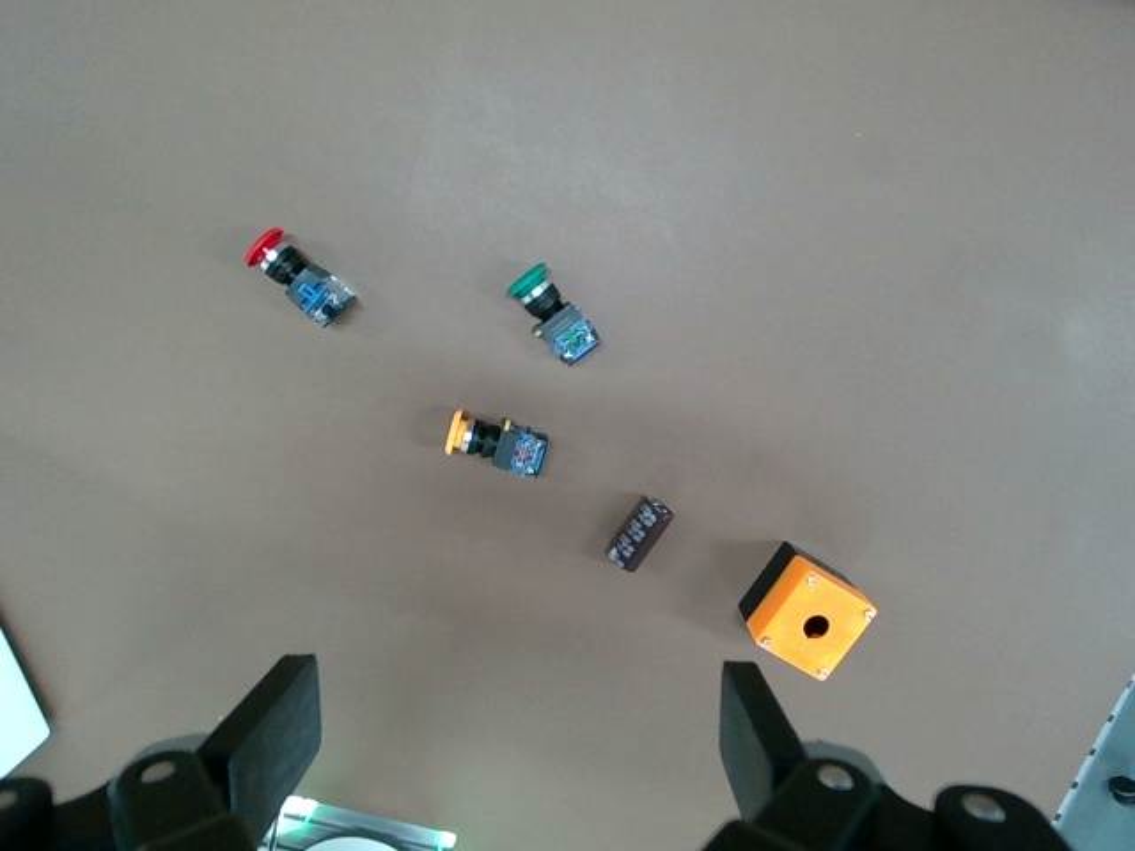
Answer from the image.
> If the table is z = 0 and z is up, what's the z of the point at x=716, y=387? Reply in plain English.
It's 0.0 cm up.
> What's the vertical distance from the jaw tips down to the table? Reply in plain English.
The drop is 42.6 cm.
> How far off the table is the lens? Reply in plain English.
It's 57.2 cm up.
